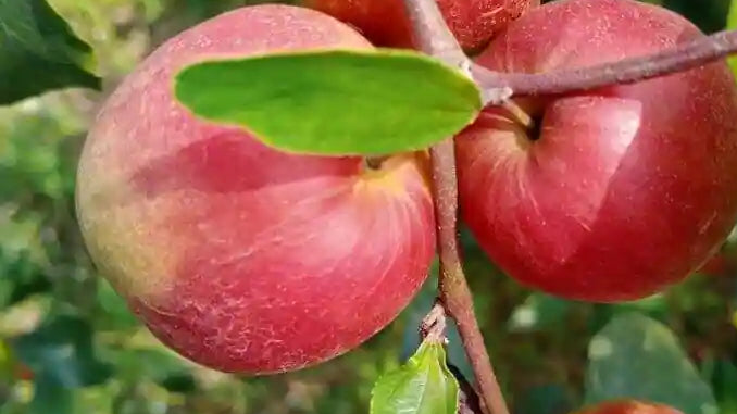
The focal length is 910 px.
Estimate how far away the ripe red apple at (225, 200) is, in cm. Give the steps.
Endpoints: (255, 4), (255, 374)
True span ≈ 4.3 cm
Span in pixels = 374 − 4 = 370 px
Depth = focal length × true span ÷ span in pixels = 910 × 4.3 ÷ 370 = 10.6 cm
